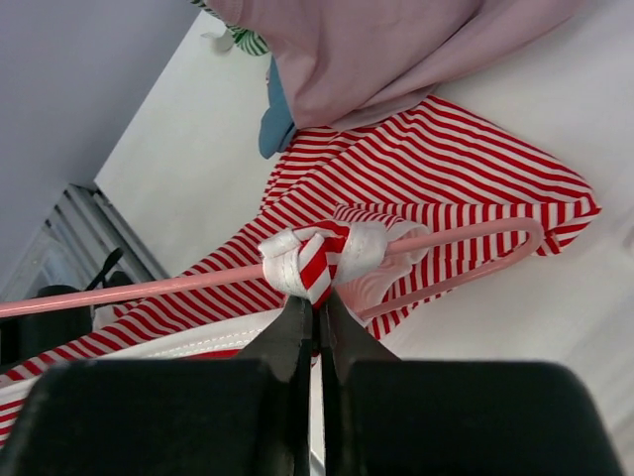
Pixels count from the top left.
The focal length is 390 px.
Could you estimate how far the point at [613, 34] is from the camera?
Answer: The point at [613, 34] sits 0.307 meters from the camera.
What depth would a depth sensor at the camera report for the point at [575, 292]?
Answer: In this image, the depth of the point at [575, 292] is roughly 0.286 meters.
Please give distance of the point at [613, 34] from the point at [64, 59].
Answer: The Euclidean distance from the point at [613, 34] to the point at [64, 59] measures 0.614 meters.
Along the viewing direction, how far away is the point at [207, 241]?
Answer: The point at [207, 241] is at a depth of 0.461 meters.
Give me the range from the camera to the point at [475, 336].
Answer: The distance from the camera to the point at [475, 336] comes out to 0.311 meters.
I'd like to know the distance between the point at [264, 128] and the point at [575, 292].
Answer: Measured in 3D, the distance from the point at [264, 128] to the point at [575, 292] is 0.317 meters.
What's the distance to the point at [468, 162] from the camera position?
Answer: The point at [468, 162] sits 0.324 meters from the camera.
